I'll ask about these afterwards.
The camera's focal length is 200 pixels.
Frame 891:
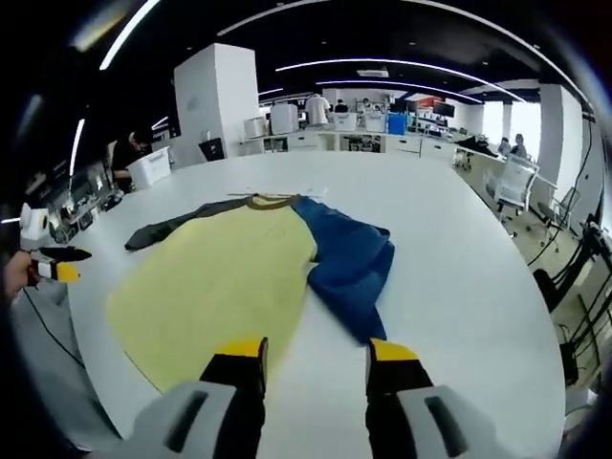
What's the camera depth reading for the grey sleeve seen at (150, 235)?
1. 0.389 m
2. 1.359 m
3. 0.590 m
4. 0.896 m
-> 1.
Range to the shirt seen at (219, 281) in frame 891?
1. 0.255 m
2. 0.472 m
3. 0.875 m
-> 1.
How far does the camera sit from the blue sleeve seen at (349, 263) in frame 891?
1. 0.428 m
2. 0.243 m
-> 2.
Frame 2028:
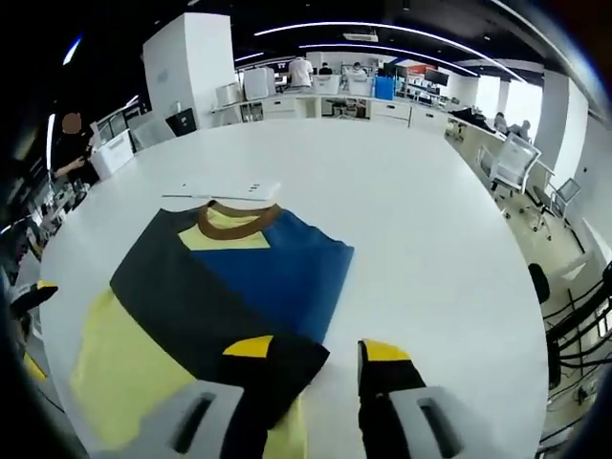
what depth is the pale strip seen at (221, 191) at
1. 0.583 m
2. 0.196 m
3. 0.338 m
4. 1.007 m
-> 3.
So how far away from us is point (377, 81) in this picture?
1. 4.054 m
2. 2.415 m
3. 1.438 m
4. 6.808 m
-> 3.
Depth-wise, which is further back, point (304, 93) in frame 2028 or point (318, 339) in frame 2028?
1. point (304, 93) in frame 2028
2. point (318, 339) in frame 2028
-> 1.
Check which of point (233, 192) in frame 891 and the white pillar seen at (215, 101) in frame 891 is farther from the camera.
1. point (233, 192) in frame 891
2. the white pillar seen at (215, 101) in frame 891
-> 2.
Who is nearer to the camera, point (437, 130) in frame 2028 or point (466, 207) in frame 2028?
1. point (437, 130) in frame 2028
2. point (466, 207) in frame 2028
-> 2.
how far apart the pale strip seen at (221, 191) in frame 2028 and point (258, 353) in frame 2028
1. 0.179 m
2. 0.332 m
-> 2.
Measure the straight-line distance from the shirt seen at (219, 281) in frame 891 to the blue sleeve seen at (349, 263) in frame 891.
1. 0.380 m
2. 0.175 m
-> 2.
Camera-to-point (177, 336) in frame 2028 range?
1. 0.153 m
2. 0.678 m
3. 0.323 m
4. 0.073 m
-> 1.
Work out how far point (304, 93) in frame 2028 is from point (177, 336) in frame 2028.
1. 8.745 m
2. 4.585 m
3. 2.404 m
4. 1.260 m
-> 3.
